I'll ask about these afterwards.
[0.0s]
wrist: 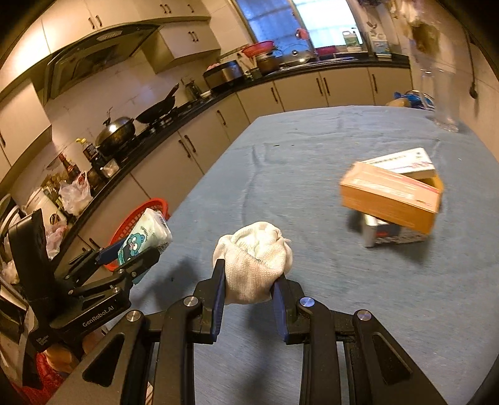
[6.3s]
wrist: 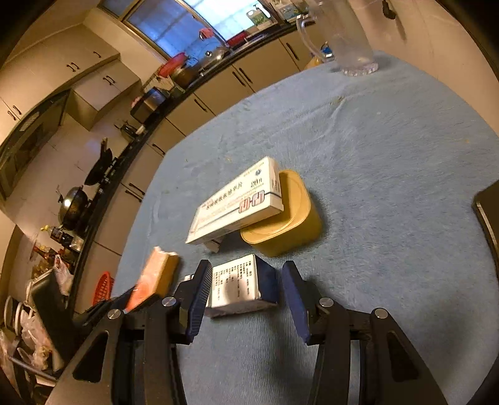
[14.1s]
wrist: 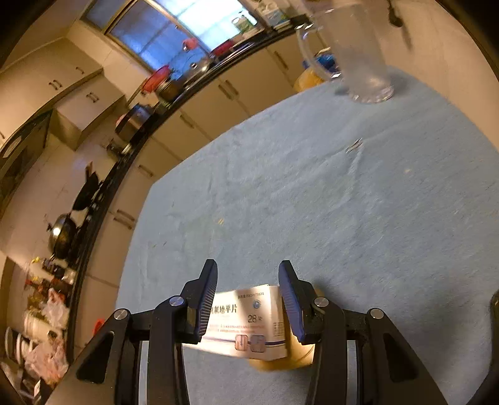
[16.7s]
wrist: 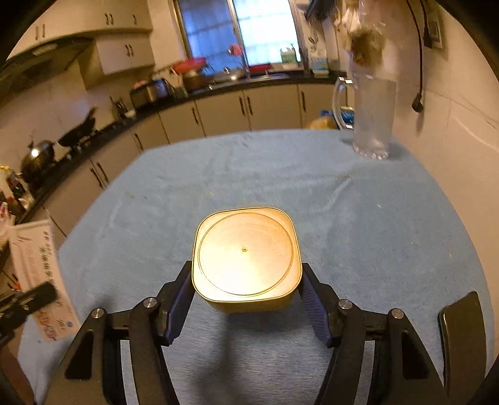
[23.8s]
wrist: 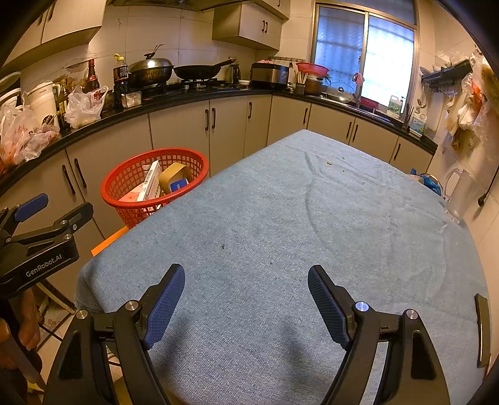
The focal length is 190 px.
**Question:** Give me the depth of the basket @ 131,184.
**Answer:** ~36.4 cm

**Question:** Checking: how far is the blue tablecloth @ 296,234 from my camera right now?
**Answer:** ~22.9 cm

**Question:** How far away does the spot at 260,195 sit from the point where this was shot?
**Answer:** ~28.3 cm

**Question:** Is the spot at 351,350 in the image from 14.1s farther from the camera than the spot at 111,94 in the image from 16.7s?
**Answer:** no

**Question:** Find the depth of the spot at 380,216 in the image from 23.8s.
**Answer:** ~27.5 cm

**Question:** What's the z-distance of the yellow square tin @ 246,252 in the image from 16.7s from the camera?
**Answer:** ~10.8 cm

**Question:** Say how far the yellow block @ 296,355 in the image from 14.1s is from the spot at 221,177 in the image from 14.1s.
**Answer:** ~27.6 cm

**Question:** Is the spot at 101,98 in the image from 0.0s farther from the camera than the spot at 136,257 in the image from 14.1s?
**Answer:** yes

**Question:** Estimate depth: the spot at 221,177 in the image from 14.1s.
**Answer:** ~31.4 cm

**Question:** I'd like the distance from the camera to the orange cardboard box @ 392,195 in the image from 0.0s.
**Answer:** ~13.3 cm

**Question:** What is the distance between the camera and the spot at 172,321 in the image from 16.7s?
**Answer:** ~6.9 cm

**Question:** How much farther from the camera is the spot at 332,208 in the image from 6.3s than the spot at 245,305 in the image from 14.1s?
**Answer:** 3.4 cm

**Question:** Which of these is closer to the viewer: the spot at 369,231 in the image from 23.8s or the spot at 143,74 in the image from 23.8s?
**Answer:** the spot at 369,231 in the image from 23.8s

